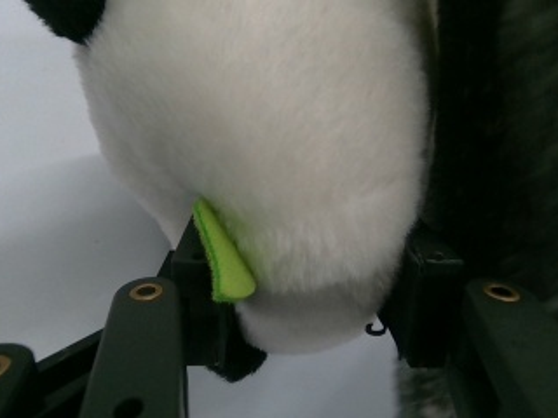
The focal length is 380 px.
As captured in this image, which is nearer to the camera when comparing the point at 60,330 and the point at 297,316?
the point at 297,316

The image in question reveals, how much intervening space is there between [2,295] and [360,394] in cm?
16.8

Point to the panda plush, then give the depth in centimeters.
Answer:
(264, 157), 8.5 centimeters

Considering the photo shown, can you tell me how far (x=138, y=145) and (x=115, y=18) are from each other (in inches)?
1.01

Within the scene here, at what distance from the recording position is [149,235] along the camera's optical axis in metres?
0.17

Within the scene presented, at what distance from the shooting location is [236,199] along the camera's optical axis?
76 millimetres

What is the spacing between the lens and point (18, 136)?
160mm

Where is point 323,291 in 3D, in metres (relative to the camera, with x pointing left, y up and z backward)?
(-0.009, -0.017, -0.079)

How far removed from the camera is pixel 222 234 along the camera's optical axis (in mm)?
80

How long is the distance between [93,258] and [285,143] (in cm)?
11.2

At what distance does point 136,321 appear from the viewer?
0.201 feet

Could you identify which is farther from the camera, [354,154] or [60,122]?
[60,122]

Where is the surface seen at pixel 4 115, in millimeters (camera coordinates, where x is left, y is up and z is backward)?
(120, 41, -161)

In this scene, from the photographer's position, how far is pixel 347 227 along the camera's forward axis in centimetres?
7.5

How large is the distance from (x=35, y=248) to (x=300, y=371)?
0.424 ft

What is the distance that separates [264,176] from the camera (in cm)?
8.5

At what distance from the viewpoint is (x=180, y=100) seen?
0.09 meters

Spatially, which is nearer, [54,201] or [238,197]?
[238,197]
